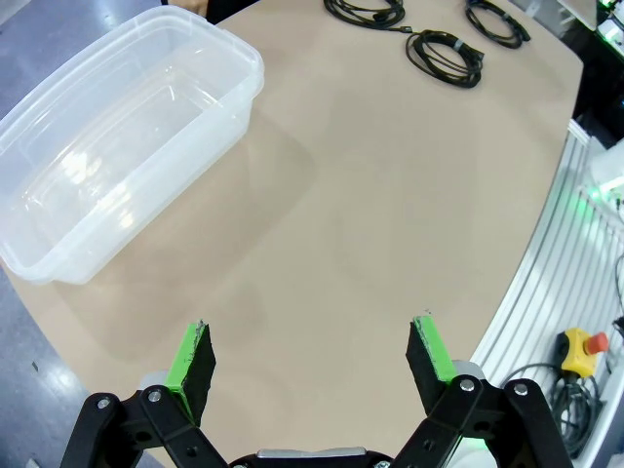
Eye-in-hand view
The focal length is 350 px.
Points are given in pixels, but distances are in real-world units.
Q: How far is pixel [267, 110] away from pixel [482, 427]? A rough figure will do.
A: It comes to 45 cm.
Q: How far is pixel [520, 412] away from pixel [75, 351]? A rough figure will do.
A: It comes to 41 cm.
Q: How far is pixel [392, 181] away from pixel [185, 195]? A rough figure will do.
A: It comes to 26 cm.
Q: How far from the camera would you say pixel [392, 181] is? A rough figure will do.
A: Its depth is about 44 cm.
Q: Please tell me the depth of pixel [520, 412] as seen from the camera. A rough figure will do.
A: The depth is 8 cm.
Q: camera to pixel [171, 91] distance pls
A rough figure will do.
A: 44 cm from the camera.
